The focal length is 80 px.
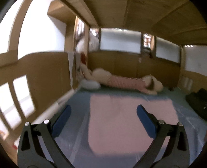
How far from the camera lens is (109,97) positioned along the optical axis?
426 mm

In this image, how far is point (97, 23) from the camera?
926 mm

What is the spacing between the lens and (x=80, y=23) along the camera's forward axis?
1.039 metres

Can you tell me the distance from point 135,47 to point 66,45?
2.091m

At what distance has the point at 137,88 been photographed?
0.977 m

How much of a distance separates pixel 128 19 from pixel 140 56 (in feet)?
2.108

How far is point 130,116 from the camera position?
0.347 meters

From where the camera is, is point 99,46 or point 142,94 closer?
point 142,94

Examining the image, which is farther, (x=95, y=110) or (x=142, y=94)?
(x=142, y=94)

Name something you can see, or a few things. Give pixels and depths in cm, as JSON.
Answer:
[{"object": "pink garment", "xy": [124, 123], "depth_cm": 32.1}, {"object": "blue bed sheet", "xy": [76, 103], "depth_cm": 67.7}]

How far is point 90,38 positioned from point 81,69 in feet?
1.882

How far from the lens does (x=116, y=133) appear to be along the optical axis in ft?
0.956

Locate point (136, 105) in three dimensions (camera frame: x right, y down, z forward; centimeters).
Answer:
(19.0, 12.6, 40.2)

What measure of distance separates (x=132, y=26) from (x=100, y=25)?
49.9cm

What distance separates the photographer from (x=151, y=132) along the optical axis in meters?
0.062

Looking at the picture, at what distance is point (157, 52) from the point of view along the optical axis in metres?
1.102

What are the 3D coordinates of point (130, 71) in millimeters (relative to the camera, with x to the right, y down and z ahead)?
(457, -175, 1242)

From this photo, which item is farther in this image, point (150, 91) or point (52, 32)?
point (52, 32)
